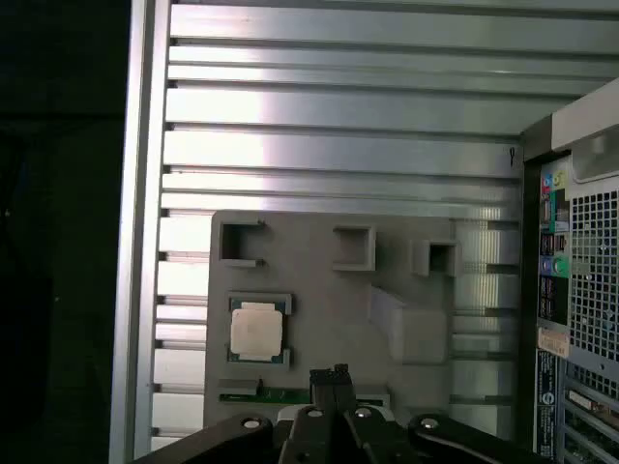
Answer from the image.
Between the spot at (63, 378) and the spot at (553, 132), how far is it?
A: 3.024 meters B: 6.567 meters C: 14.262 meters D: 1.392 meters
D
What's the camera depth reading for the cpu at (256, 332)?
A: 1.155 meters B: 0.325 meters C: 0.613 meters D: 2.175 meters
B
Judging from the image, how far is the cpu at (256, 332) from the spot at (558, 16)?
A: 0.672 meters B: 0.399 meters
B
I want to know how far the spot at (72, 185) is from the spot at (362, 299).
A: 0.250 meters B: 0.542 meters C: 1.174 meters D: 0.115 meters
C
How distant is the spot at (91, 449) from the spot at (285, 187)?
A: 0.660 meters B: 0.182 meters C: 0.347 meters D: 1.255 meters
D
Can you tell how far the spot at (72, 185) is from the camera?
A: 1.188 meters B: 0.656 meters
A
